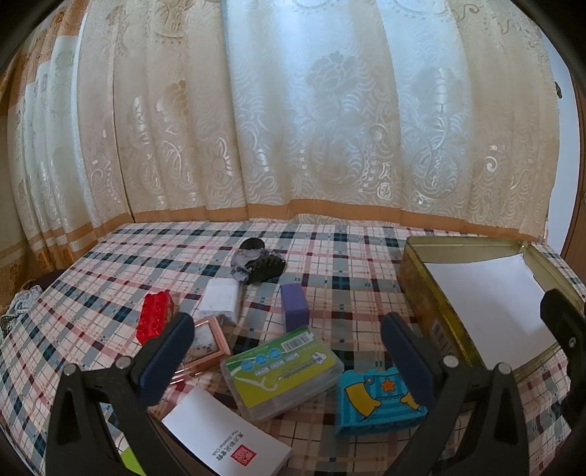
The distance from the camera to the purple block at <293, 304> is 17.6 cm.
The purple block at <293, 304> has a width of 2.1 cm.
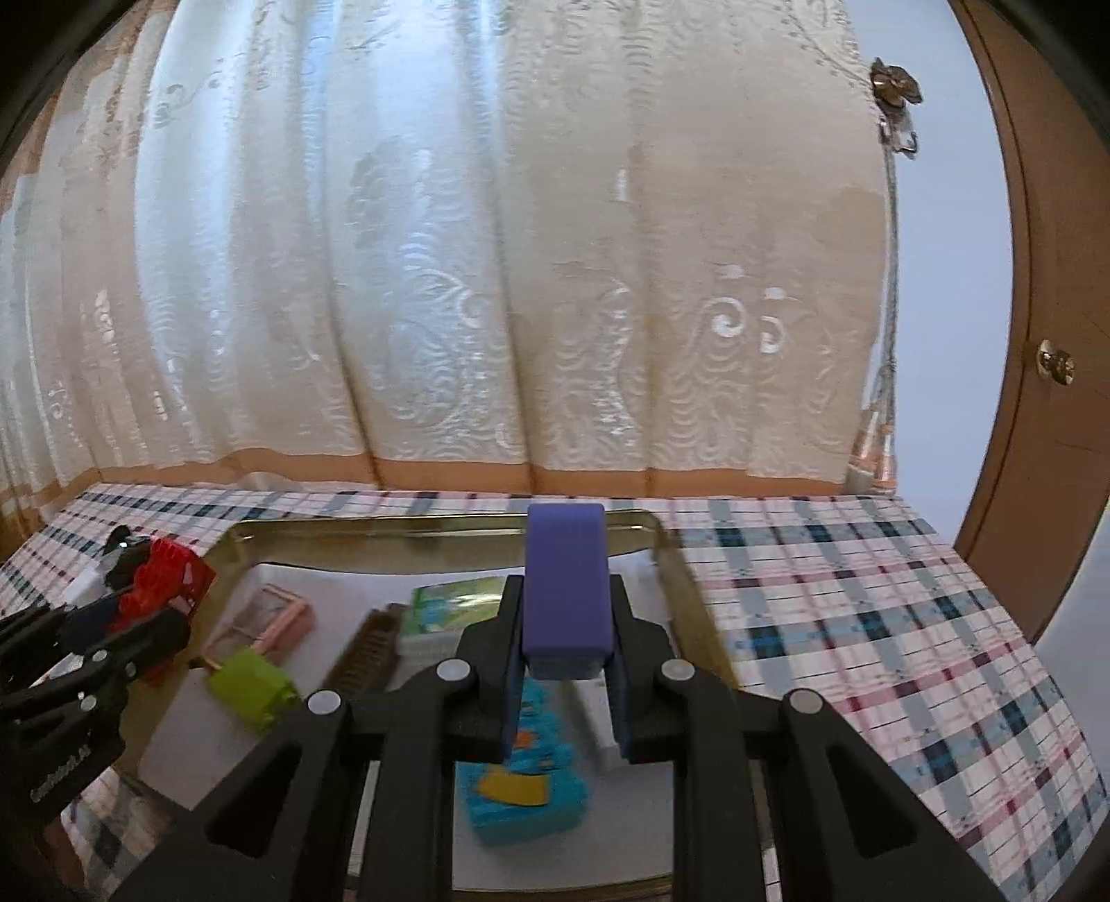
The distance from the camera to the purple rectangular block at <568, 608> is 9.1 cm.
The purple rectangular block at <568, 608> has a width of 1.9 cm.
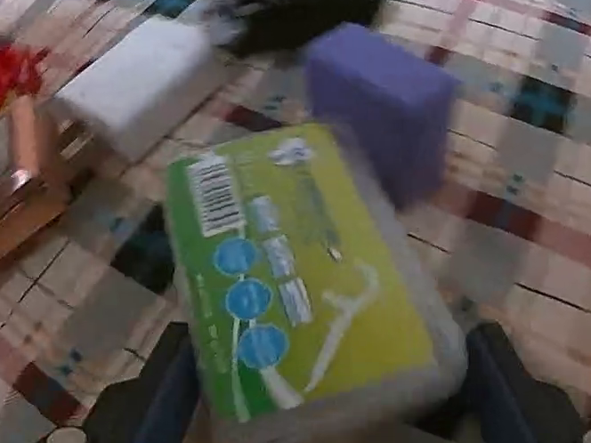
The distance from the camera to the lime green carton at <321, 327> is 10.3 cm.
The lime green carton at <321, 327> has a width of 4.7 cm.
